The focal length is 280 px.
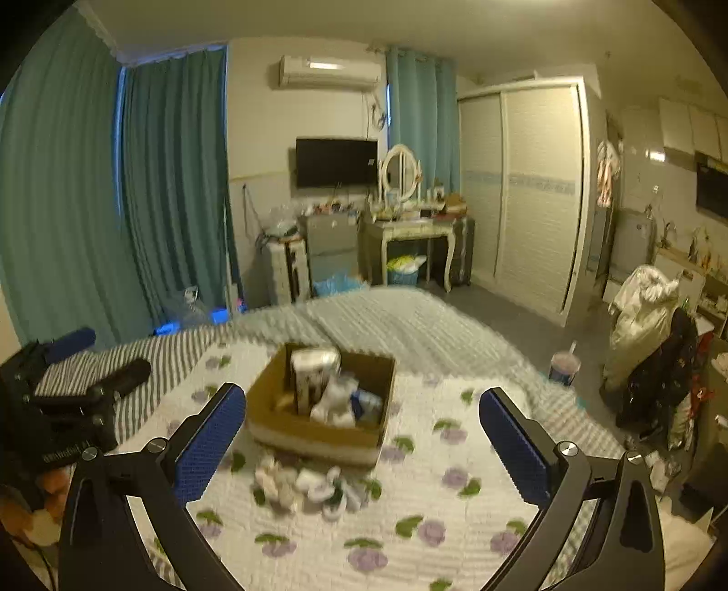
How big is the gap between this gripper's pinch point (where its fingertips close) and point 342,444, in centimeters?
29.6

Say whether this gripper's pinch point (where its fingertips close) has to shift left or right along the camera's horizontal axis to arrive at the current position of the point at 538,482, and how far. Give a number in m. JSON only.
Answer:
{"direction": "right", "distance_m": 0.053}

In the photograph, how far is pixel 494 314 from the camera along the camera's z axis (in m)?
2.162

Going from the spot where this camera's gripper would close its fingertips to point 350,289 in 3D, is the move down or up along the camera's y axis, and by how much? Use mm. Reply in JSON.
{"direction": "up", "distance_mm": 139}

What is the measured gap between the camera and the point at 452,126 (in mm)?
2390

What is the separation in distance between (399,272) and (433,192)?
3.112ft

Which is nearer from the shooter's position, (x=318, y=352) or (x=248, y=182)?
(x=318, y=352)

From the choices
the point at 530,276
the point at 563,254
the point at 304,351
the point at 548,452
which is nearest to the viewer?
the point at 548,452

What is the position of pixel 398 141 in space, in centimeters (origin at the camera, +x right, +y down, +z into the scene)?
(32.8, -152.5, 227.6)

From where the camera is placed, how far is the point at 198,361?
0.603 m

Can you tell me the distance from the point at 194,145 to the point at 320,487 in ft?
7.851

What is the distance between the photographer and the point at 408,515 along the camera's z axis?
1.021 feet

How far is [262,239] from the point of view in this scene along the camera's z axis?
2.069 metres

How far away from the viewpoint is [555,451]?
0.064 m

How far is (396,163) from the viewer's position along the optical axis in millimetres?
2349

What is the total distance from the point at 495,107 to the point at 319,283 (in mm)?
2318

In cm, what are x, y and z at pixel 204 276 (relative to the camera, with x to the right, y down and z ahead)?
(-133.5, -24.5, 208.5)

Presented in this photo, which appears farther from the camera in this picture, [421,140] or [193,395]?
[421,140]

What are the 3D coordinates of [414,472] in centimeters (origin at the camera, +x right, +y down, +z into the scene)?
(8.3, 26.7, 38.7)

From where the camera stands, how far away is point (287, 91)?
5.807 feet

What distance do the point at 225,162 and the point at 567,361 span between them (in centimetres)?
242.3

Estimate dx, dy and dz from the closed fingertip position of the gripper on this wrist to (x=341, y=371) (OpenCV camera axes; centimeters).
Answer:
(-4.2, 9.3, 40.9)

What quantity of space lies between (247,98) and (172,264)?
1.504m

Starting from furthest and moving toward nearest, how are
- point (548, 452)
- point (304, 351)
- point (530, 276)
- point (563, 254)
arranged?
point (530, 276) > point (563, 254) > point (304, 351) > point (548, 452)

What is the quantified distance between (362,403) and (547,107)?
2.488 m

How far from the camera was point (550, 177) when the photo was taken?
5.587ft

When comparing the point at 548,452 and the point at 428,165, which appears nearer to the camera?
the point at 548,452
